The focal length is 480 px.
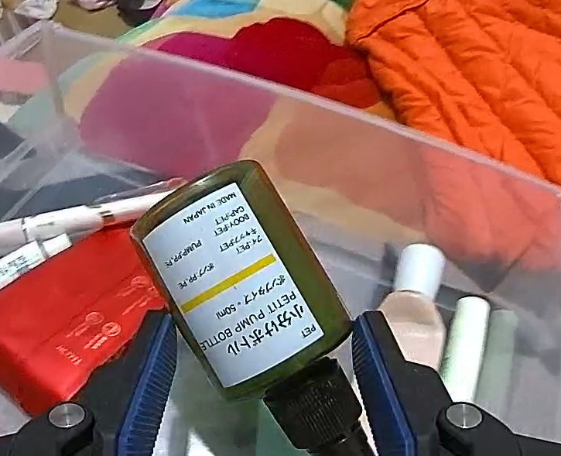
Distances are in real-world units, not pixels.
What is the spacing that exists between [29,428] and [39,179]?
198mm

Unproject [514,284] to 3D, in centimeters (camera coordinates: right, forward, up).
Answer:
(10.0, 18.6, -2.5)

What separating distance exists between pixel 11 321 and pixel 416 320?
0.511 feet

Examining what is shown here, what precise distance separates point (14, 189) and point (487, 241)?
23.2cm

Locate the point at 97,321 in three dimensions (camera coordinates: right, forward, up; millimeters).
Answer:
(-66, 163, -35)

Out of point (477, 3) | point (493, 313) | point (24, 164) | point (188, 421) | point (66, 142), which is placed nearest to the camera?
point (188, 421)

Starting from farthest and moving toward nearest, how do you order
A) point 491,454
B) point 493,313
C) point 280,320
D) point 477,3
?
point 477,3, point 493,313, point 280,320, point 491,454

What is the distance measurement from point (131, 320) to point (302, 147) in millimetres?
97

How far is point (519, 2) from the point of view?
40.6cm

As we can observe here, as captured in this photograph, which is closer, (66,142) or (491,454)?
(491,454)

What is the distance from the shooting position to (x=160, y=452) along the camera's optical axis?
15.7 centimetres

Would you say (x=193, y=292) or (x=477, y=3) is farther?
(x=477, y=3)

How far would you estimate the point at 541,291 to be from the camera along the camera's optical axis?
0.504 feet

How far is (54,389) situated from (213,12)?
1.592ft

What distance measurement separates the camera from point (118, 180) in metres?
0.241

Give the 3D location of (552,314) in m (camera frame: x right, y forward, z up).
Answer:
(0.088, 0.135, -0.029)

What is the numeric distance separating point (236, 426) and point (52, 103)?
190 millimetres

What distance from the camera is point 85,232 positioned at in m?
0.201

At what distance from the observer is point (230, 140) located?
0.682ft

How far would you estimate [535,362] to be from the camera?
136 millimetres

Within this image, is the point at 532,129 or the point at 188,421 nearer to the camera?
the point at 188,421

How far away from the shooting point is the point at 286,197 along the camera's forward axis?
0.219 m

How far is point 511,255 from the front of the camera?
0.190 meters
